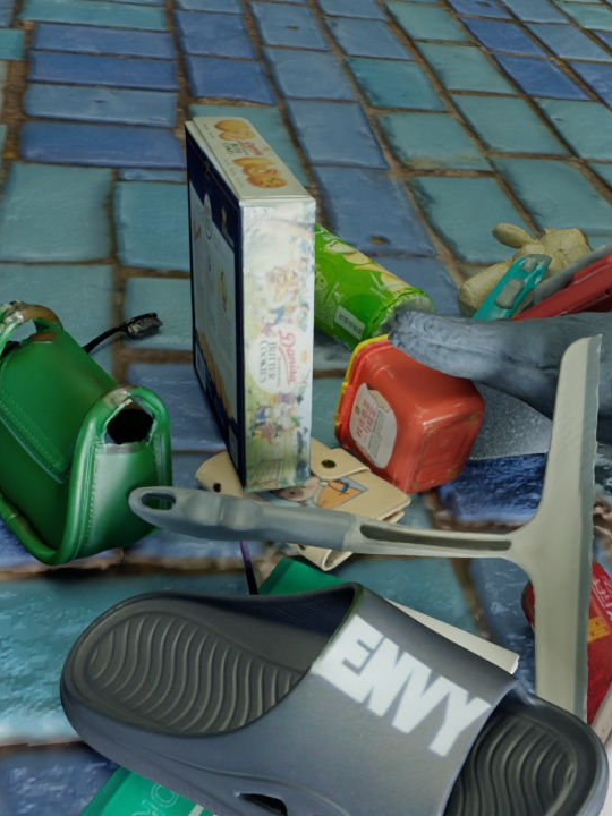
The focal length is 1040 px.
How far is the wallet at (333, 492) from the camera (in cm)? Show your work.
Endpoints: (209, 457), (350, 556)
Actual size: about 10.7 cm
Apparent size = sqrt((350 - 209)^2 + (556 - 457)^2) = 172 px
Distance = focal length * actual size / apparent size = 1040 * 10.7 / 172 = 64.7 cm
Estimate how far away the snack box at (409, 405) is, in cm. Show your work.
Endpoints: (342, 386), (469, 454)
Actual size: about 9.5 cm
Apparent size = sqrt((469 - 342)^2 + (454 - 386)^2) = 144 px
Distance = focal length * actual size / apparent size = 1040 * 9.5 / 144 = 68.6 cm
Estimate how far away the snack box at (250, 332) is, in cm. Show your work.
Endpoints: (243, 117), (257, 491)
Actual size: about 23.4 cm
Apparent size = sqrt((257 - 243)^2 + (491 - 117)^2) = 374 px
Distance = focal length * actual size / apparent size = 1040 * 23.4 / 374 = 65.1 cm
